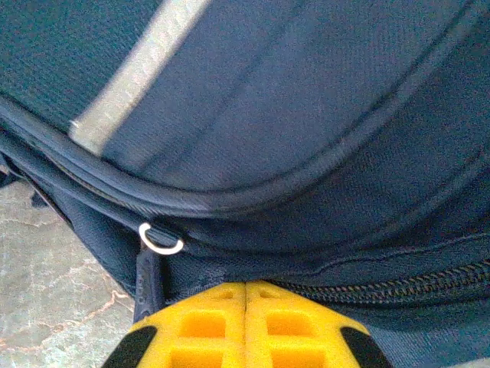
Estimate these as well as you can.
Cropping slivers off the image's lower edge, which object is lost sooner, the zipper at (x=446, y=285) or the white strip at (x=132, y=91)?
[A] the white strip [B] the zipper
B
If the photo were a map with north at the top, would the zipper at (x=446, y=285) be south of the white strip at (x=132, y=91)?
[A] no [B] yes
B
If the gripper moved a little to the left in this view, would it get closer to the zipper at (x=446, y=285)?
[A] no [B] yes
A
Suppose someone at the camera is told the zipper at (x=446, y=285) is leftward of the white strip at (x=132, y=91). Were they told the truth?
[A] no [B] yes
A
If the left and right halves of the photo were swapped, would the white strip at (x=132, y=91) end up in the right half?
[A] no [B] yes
B
